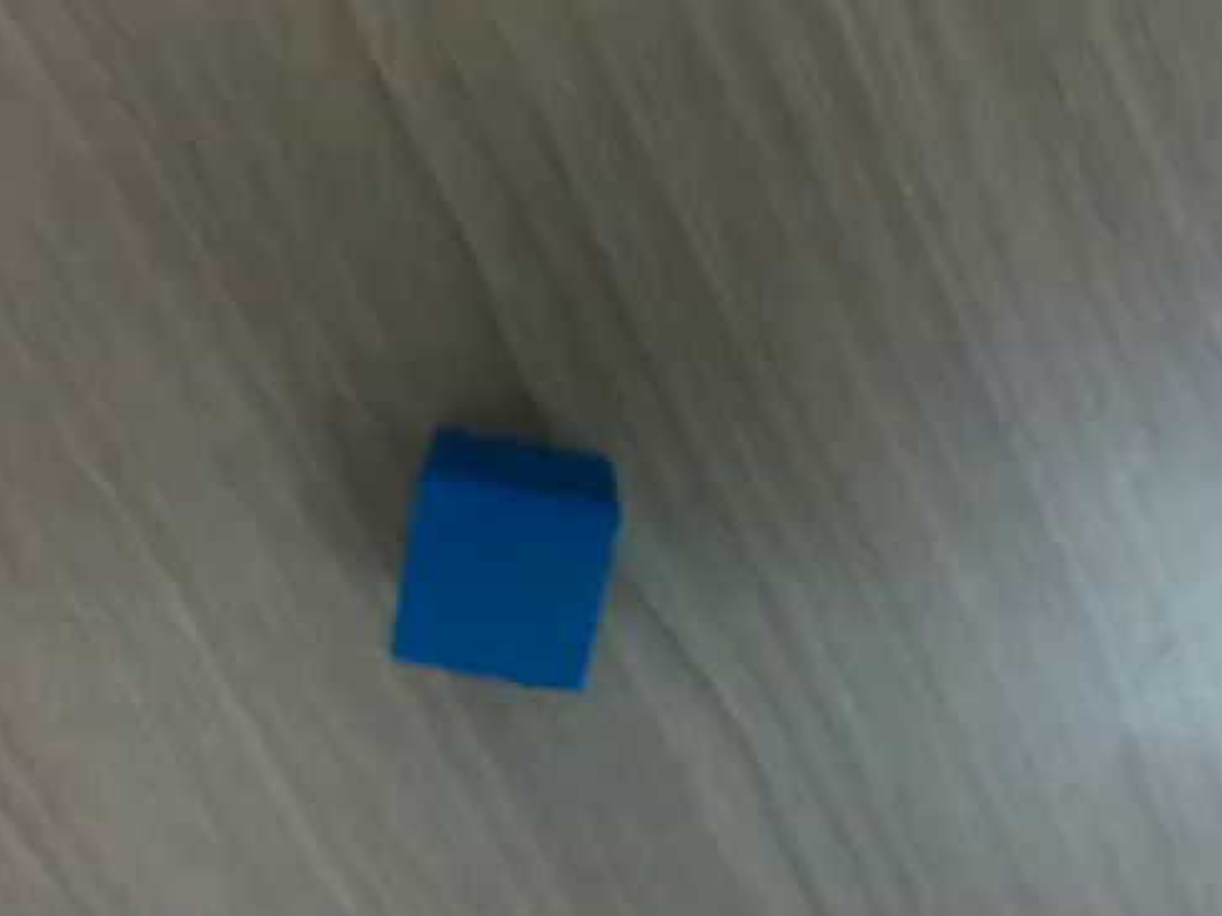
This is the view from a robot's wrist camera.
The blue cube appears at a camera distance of nineteen centimetres.
